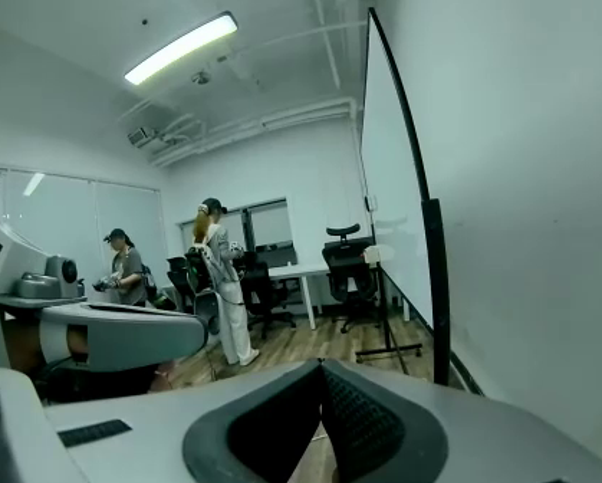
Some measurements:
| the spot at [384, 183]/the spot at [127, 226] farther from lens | spot at [127, 226] |
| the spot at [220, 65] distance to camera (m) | 2.45 |
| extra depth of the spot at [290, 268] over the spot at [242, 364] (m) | 0.95 |
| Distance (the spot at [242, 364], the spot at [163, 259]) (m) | 2.35 |
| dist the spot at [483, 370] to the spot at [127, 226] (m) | 4.16 |
